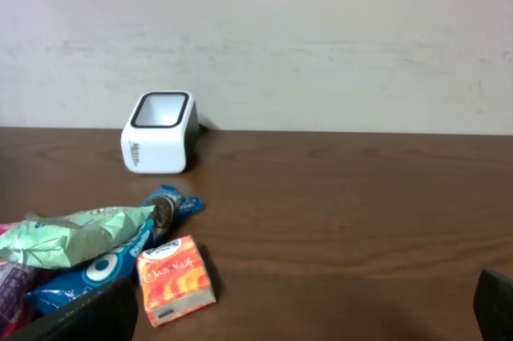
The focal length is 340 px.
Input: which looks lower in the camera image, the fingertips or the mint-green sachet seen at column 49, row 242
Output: the fingertips
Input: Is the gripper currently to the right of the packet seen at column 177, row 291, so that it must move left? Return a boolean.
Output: true
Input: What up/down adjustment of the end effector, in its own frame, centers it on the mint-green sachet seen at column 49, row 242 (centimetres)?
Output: 7.3 centimeters down
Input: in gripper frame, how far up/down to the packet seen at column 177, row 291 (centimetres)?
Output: 11.7 centimeters down
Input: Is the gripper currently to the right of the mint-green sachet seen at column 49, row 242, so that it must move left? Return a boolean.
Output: true
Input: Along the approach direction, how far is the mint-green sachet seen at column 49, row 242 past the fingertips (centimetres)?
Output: about 13.4 centimeters
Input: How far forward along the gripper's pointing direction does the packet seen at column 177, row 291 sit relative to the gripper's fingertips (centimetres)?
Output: about 13.1 centimeters
